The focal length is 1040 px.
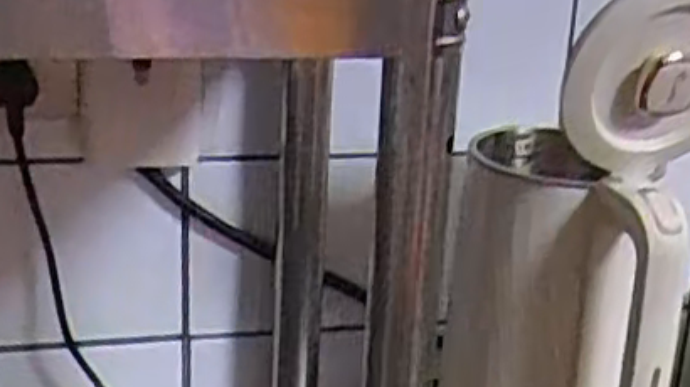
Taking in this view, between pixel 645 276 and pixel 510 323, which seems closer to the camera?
pixel 645 276

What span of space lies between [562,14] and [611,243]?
393 millimetres

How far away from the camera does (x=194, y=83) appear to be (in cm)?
66.8

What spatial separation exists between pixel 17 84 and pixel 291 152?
18.1 centimetres

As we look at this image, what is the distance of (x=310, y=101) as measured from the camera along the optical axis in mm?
648

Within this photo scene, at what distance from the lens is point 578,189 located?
62.1 centimetres

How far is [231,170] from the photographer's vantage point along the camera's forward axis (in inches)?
29.72

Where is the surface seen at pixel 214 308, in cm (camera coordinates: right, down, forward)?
(-10.3, 9.1, 81.9)

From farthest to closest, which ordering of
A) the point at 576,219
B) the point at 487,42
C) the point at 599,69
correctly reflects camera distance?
the point at 487,42, the point at 576,219, the point at 599,69

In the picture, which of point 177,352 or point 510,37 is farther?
point 510,37

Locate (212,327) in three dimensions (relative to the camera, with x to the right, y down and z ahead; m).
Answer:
(-0.105, 0.107, 0.825)

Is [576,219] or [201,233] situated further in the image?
[201,233]

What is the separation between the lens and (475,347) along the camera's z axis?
27.13 inches

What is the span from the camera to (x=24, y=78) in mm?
654

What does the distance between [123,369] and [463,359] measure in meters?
0.28

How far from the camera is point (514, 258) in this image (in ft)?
2.14

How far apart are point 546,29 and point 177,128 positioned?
398 millimetres

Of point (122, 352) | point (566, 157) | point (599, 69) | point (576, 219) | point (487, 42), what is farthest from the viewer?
point (487, 42)

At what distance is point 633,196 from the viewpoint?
621mm

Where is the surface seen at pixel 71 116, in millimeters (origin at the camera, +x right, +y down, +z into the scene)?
(-186, -52, 705)

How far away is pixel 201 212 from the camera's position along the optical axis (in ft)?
2.52

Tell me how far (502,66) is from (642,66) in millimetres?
384

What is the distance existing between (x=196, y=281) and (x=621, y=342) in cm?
32.8
